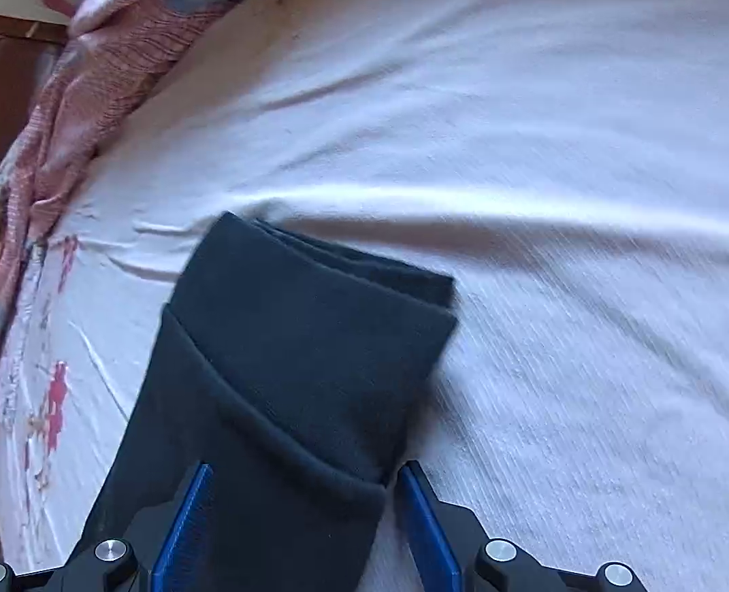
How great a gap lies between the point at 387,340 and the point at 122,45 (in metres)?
0.408

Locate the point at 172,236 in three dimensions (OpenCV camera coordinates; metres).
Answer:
(-0.120, -0.041, 0.247)

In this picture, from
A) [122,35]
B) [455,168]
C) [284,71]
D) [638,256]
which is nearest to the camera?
[638,256]

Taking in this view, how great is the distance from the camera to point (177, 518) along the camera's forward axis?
3.11 inches

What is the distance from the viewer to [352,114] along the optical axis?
0.167m

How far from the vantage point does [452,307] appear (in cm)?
12.0

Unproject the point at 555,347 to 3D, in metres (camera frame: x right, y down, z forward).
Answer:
(0.049, 0.011, 0.099)

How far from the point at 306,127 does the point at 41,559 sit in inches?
21.86

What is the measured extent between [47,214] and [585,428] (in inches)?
34.04

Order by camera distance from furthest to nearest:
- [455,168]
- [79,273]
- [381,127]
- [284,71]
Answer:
[79,273], [284,71], [381,127], [455,168]

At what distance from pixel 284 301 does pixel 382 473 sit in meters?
0.067

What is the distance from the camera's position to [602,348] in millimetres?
92

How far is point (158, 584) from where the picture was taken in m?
0.056

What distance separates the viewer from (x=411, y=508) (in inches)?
3.75

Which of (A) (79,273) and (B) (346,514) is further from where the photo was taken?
(A) (79,273)

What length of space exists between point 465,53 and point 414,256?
0.279 feet

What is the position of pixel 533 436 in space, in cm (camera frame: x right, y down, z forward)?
(4.4, 3.3, 9.6)

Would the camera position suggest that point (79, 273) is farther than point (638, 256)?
Yes

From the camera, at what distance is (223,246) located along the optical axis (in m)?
0.175

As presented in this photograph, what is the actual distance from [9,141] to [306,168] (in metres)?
1.751

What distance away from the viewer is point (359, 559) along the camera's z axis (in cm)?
10.8

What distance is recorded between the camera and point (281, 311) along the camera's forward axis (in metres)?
0.143

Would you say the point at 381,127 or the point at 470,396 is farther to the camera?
the point at 381,127
